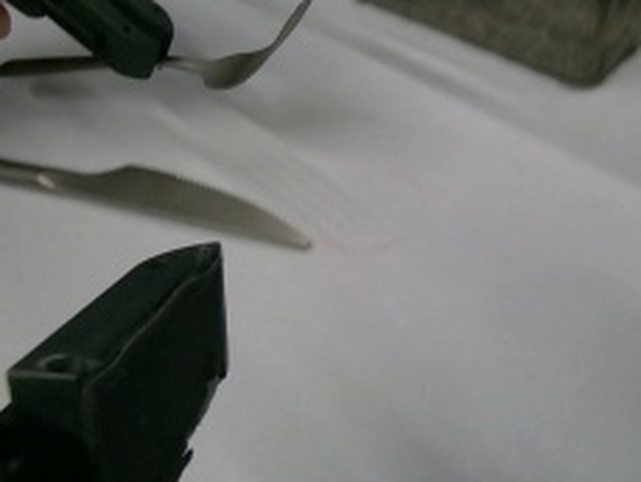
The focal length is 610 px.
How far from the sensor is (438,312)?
18.1 centimetres

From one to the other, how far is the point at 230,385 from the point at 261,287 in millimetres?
35

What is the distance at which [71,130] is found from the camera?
302mm

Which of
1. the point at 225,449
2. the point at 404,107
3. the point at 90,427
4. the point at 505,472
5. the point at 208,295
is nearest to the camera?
the point at 90,427

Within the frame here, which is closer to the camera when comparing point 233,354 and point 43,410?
point 43,410

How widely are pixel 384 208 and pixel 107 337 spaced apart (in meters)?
0.15

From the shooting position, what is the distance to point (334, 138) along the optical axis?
0.25 meters

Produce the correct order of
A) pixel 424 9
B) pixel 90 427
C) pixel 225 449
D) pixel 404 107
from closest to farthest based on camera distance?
pixel 90 427 → pixel 225 449 → pixel 404 107 → pixel 424 9

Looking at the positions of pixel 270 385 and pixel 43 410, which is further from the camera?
pixel 270 385

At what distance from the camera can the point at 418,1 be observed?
0.27 m

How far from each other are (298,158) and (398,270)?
74mm

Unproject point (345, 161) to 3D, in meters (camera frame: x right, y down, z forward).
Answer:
(0.010, -0.031, 0.236)

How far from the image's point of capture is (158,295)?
0.08 m

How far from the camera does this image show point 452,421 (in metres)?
0.16

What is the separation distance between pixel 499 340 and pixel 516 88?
0.382ft

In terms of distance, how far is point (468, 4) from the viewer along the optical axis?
24.5cm

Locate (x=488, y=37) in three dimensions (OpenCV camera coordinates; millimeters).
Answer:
(71, -86, 249)

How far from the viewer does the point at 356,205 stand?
21.9 cm

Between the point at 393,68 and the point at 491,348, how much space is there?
0.15 m

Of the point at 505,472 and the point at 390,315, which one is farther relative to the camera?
the point at 390,315

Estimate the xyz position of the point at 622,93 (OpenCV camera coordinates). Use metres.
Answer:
(0.116, -0.057, 0.218)

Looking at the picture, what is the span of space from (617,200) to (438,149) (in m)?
0.07

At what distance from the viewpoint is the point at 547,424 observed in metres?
0.15
